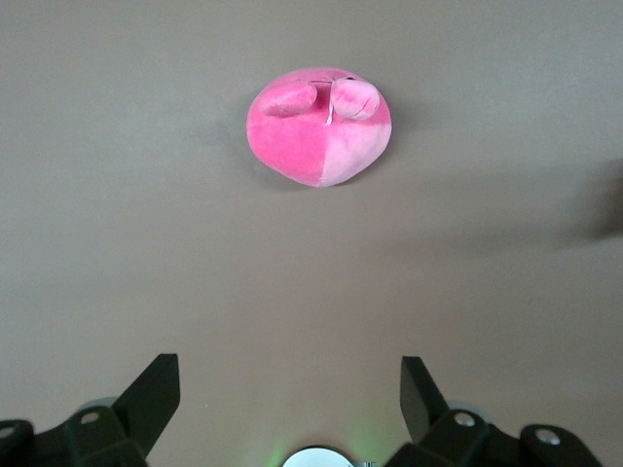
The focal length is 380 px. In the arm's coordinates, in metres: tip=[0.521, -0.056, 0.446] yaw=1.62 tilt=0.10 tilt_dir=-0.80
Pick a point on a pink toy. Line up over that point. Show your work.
Pink toy: pixel (318, 124)
Where the gripper would land: (328, 236)
Error right in the image ~ -0.006 m
Error up in the image ~ 0.151 m
Image right, in the arm's axes = (cos(yaw), sin(yaw)) = (cos(1.62), sin(1.62)) = (-0.049, 0.999)
Image up, in the arm's axes = (-sin(yaw), cos(yaw)) = (-0.999, -0.049)
Move = error right * image right + error up * image up = -0.006 * (-0.049, 0.999) + 0.151 * (-0.999, -0.049) = (-0.151, -0.013) m
New position = tip + move = (0.521, -0.056) + (-0.151, -0.013) = (0.370, -0.069) m
Length of the move = sqrt((-0.151)**2 + (-0.013)**2) = 0.152 m
Lined up before moving (within 0.02 m)? 0.152 >= 0.02, so no
